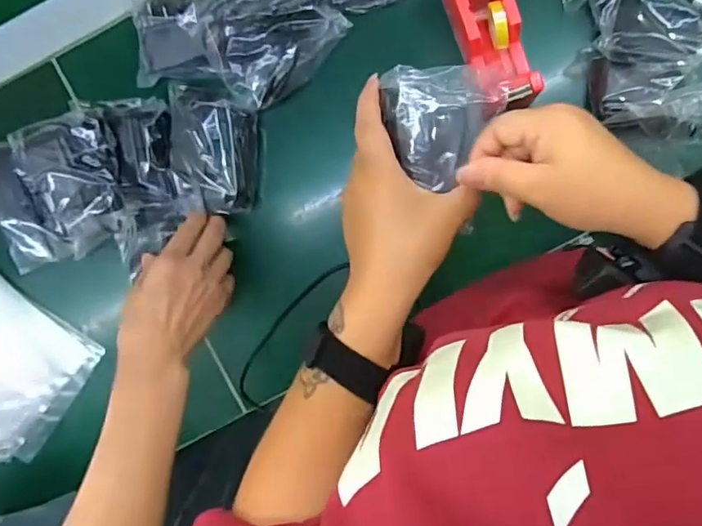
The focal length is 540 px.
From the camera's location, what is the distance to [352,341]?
1.111ft

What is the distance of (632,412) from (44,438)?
1.994ft

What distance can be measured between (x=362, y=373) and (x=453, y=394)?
12.8cm

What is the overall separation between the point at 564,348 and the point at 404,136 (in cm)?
17.1

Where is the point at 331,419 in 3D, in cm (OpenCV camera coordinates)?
(-0.8, 8.9, 33.8)

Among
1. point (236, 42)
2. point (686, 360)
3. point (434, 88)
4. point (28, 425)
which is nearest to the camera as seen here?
point (686, 360)

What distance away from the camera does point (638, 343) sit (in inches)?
8.26

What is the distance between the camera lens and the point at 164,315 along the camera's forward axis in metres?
0.47

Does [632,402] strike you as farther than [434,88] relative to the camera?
No

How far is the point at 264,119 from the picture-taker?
1.804ft

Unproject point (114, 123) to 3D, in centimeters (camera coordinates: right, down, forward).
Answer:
(-21.0, -13.1, 52.3)

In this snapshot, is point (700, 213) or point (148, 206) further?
point (148, 206)

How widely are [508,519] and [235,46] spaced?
17.19 inches

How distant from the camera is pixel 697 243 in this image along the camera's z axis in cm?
25.4

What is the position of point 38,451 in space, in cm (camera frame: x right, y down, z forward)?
(-30.3, 18.2, 63.5)

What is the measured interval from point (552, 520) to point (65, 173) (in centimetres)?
49.0

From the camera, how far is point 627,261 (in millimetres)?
298

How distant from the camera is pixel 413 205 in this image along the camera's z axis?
329mm

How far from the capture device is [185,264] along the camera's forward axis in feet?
1.59

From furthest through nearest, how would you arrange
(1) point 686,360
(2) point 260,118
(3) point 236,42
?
1. (2) point 260,118
2. (3) point 236,42
3. (1) point 686,360

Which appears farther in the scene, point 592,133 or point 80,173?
point 80,173

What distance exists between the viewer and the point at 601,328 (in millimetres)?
225

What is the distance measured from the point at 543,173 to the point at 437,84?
9.4 cm
